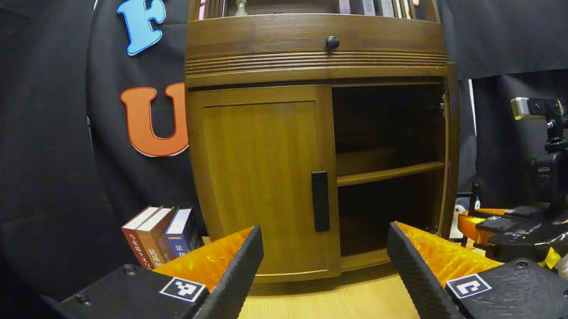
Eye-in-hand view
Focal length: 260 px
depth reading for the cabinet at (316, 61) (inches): 15.9
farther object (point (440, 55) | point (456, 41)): point (456, 41)
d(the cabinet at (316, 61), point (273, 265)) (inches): 19.4
